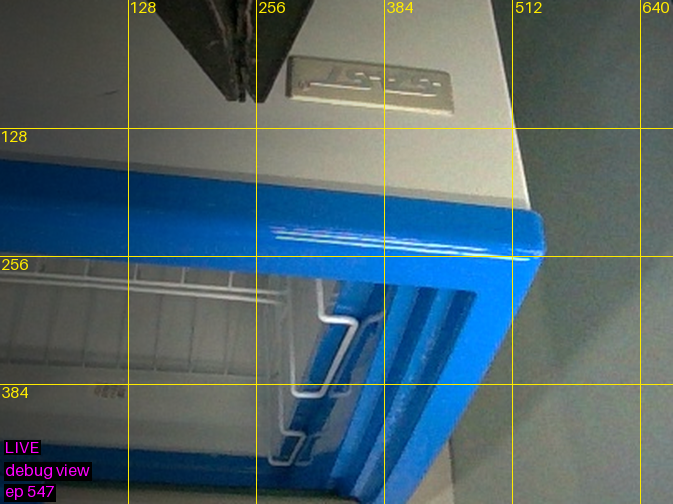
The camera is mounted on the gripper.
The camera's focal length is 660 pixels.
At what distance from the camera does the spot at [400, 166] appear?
0.269 m
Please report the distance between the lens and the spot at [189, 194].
0.241 m
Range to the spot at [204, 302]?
0.794 m
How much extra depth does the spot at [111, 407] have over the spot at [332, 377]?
0.255 m
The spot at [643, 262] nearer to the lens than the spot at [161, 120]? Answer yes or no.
no
